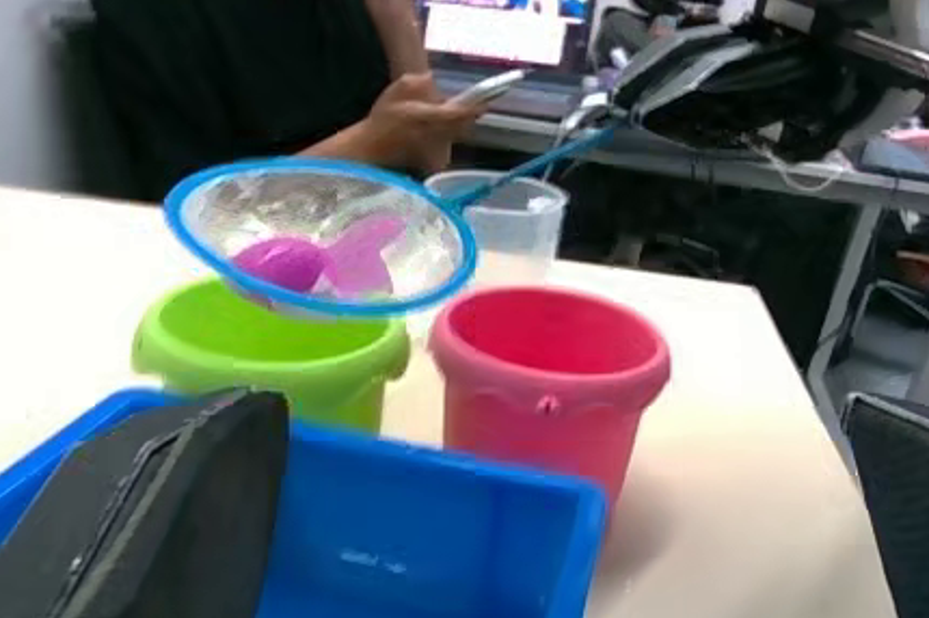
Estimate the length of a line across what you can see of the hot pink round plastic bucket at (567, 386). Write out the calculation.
Physical size ≈ 9.8 cm
Edge pixels: (431, 342), (642, 411)
Size in pixels = √((642 - 431)² + (411 - 342)²) = 222 px
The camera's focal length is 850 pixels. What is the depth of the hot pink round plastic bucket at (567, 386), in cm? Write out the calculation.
Depth = focal length · physical size / size in pixels = 850 · 9.8 / 222 = 37.5 cm
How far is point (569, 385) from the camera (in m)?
0.35
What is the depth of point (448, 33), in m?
1.50
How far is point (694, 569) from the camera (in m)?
0.41
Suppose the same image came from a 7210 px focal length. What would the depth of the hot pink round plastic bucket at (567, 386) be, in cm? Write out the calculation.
Depth = focal length · physical size / size in pixels = 7210 · 9.8 / 222 = 318.3 cm
